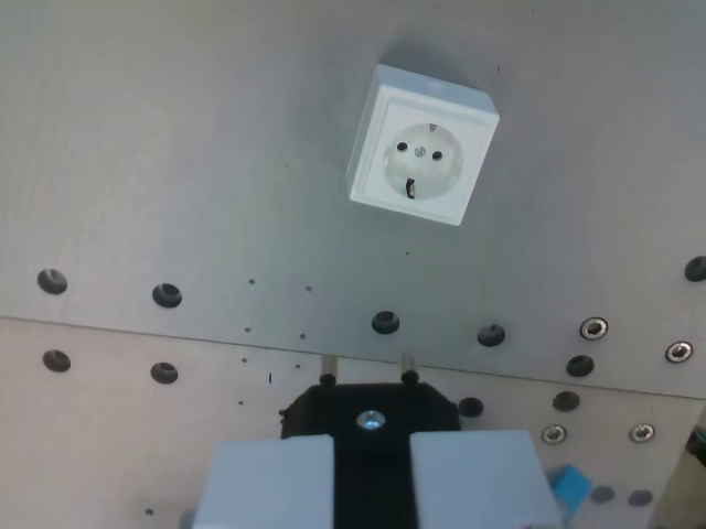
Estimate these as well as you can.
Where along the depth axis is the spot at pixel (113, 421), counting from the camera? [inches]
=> about 18.3 inches
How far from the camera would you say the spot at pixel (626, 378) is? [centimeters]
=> about 44.8 centimeters
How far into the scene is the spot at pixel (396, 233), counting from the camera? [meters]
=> about 0.401 meters
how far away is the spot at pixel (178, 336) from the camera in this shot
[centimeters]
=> about 43.5 centimeters
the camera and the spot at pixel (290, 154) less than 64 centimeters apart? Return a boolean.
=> true
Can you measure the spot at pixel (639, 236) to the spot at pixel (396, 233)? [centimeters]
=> about 14.6 centimeters
